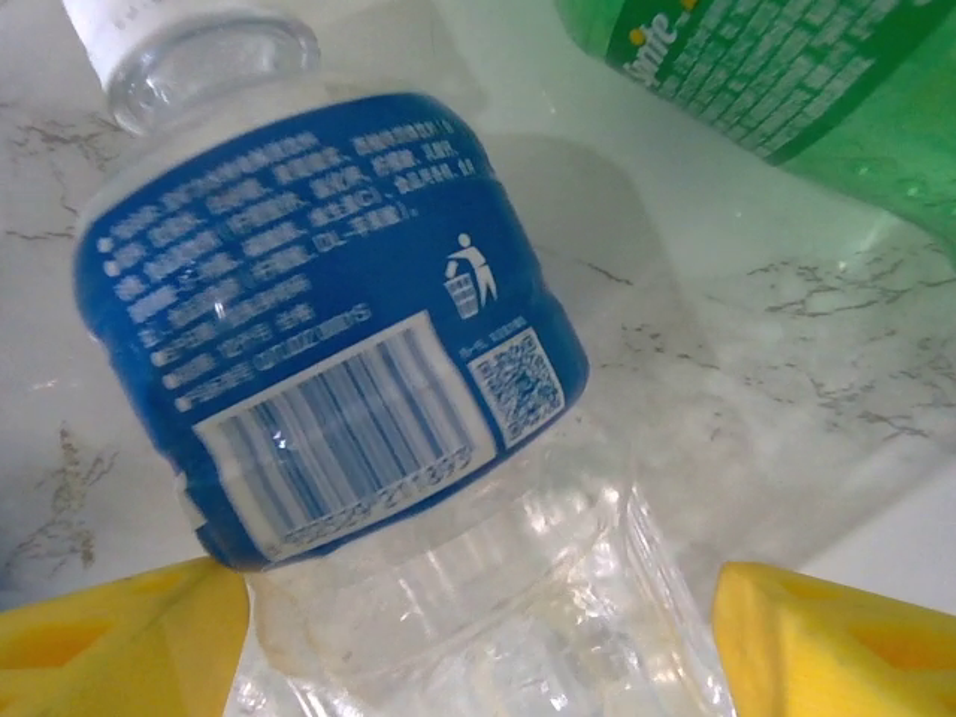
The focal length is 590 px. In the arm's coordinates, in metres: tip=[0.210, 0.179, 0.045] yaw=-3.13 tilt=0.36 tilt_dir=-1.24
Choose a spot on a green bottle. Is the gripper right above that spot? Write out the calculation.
Green bottle: at (777, 90)
Going straight down, the gripper lands at: (499, 519)
Gap right in the image ≈ 0.039 m
Gap up in the image ≈ 0.072 m
Image right, in the arm's axes = (cos(yaw), sin(yaw)) = (cos(-3.13), sin(-3.13)) = (-1.000, -0.012)
Image up, in the arm's axes = (-sin(yaw), cos(yaw)) = (0.012, -1.000)
Move = gap right × image right + gap up × image up = 0.039 × (-1.000, -0.012) + 0.072 × (0.012, -1.000) = (-0.038, -0.072) m
Goal = tip + move = (0.210, 0.179) + (-0.038, -0.072) = (0.172, 0.107) m
Distance to move = √((-0.038)² + (-0.072)²) = 0.081 m
Lined up (within 0.02 m)? 0.081 ≥ 0.02, so no
